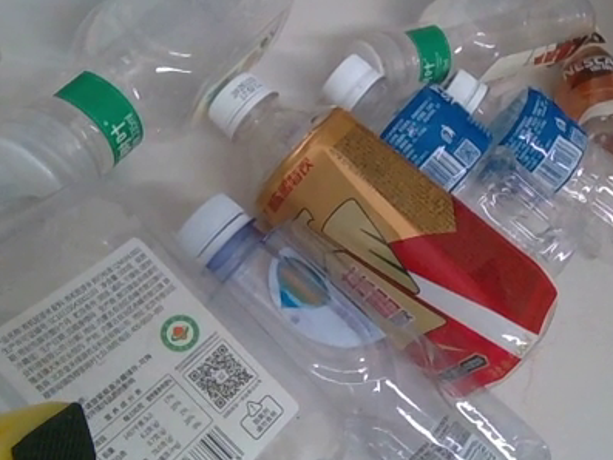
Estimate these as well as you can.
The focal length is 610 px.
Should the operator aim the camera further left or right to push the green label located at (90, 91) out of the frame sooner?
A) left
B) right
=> B
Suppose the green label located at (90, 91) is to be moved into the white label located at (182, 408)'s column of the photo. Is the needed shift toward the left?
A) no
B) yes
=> A
